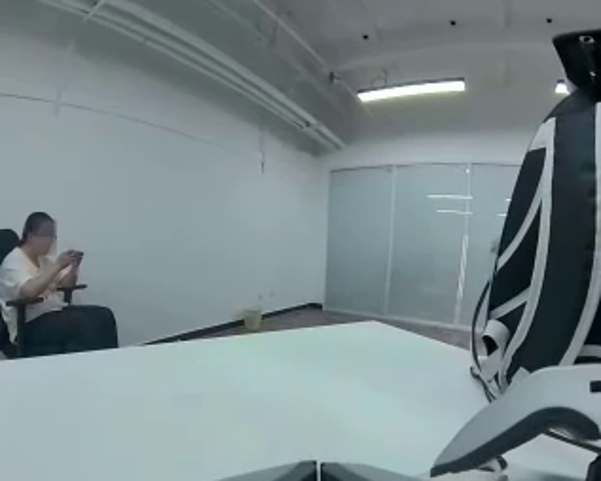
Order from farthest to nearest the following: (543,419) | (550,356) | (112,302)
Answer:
(112,302) > (550,356) > (543,419)

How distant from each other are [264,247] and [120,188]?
6.130 feet

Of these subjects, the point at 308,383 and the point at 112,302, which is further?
the point at 112,302

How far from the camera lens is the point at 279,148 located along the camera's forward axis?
158.53 inches

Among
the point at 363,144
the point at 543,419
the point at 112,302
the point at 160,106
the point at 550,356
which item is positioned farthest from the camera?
the point at 363,144

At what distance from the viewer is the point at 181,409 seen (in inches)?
9.96

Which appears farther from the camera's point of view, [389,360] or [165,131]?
[165,131]

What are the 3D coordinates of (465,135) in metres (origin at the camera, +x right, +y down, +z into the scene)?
(2.190, -1.557, 3.691)

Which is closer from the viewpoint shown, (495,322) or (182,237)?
(495,322)

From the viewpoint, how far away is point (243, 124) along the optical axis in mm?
3474

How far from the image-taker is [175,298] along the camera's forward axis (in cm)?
264.6

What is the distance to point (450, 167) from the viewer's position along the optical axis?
12.336 feet

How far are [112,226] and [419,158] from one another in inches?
150.12

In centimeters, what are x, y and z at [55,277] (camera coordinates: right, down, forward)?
(-139.9, 11.6, 139.1)

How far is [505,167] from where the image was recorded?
334.9 centimetres

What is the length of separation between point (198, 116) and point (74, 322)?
7.613ft

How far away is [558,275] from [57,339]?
199.5 centimetres

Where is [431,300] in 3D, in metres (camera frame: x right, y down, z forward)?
(1.818, 0.759, 3.684)

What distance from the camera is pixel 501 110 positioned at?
3436 millimetres

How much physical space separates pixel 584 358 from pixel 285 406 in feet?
1.013

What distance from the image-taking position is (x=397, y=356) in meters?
0.439

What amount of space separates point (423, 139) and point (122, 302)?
4187mm

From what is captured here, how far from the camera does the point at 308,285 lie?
178.65 inches
